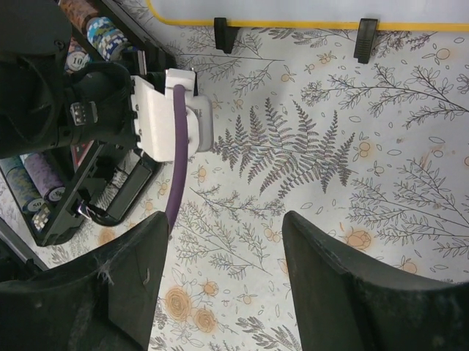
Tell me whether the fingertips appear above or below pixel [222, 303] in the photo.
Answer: above
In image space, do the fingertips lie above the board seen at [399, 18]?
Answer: no
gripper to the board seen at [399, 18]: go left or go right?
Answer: right
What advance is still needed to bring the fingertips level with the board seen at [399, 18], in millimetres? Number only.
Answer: 173
